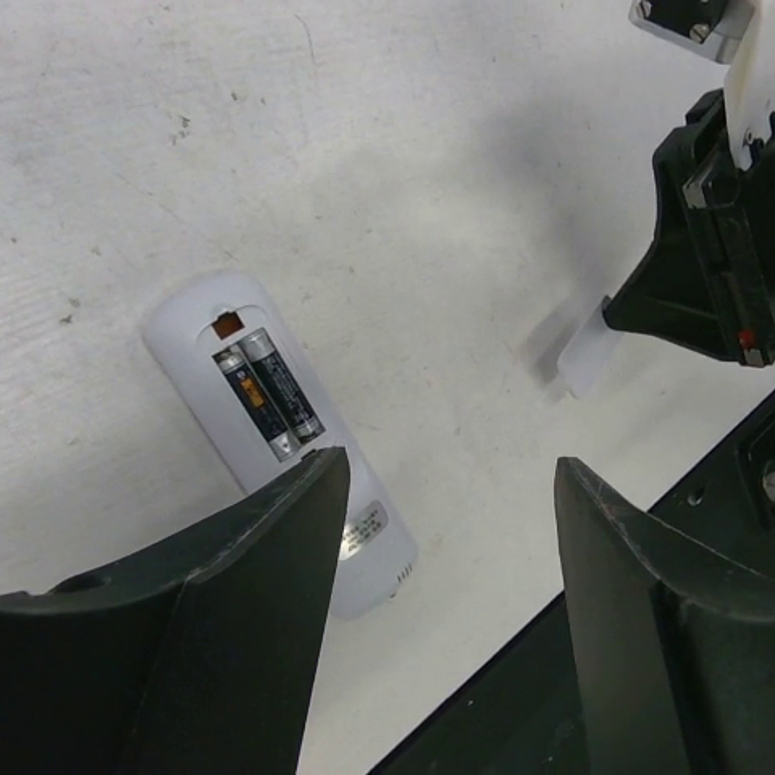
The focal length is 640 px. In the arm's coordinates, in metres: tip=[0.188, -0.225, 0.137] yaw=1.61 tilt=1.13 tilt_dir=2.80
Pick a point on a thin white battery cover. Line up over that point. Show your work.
Thin white battery cover: at (583, 356)
Spot straight below the gripper: (265, 464)
Offset right in the picture ~ 0.157 m
Offset up in the picture ~ 0.057 m
Picture right, in the arm's axes = (cos(yaw), sin(yaw)) = (cos(1.61), sin(1.61)) = (-0.039, 0.999)
Picture up, in the arm's axes = (-sin(yaw), cos(yaw)) = (-0.999, -0.039)
Move = offset right * picture right + offset up * picture up = 0.157 * (-0.039, 0.999) + 0.057 * (-0.999, -0.039) = (-0.063, 0.155) m
Target = tip + move = (0.188, -0.225) + (-0.063, 0.155) = (0.125, -0.070) m
Distance to move = sqrt((-0.063)**2 + 0.155**2) = 0.167 m
Lined up before moving (within 0.02 m)? 0.167 >= 0.02, so no
